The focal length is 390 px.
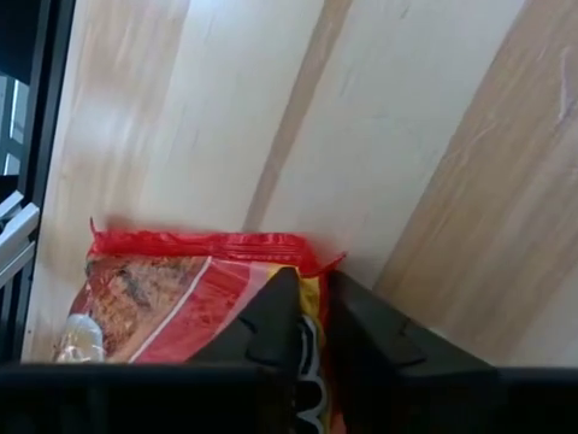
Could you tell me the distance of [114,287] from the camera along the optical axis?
0.135 metres

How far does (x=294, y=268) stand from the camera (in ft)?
0.353

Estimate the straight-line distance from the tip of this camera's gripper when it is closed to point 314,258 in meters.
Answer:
0.008

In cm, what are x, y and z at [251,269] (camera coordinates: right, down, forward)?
(-1.2, 1.6, 11.7)

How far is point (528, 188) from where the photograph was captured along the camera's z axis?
86mm

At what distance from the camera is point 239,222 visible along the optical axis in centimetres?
12.2

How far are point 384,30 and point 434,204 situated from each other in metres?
0.043

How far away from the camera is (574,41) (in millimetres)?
79

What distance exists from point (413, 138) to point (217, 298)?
7.3cm

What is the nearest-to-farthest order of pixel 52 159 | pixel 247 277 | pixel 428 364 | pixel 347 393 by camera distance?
1. pixel 428 364
2. pixel 347 393
3. pixel 247 277
4. pixel 52 159

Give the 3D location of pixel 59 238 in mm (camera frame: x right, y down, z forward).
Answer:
(-100, 9, 165)

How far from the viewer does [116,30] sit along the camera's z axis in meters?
0.133

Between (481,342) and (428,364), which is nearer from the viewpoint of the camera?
(428,364)

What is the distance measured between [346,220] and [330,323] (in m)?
0.028

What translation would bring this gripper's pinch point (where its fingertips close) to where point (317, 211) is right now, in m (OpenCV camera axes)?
(0.001, -0.021, 0.000)

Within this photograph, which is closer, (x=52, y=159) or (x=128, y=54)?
(x=128, y=54)

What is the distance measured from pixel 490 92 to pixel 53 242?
0.173 meters

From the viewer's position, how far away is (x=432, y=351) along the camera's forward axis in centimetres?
6.3

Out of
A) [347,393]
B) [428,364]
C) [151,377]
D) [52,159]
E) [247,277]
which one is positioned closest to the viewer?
[151,377]

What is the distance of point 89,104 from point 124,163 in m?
0.028

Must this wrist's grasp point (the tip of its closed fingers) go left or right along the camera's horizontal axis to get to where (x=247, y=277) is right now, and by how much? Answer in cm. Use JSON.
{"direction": "left", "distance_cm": 1.9}

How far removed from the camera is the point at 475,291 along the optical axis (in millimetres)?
94

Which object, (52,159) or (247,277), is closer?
(247,277)

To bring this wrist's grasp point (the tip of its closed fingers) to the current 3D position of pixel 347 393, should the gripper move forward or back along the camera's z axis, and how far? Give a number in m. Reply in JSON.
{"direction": "back", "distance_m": 0.024}

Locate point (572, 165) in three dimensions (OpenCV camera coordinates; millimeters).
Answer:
(59, -11, 82)

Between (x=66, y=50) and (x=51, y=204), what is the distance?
0.209 feet

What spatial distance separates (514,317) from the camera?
9.1 cm
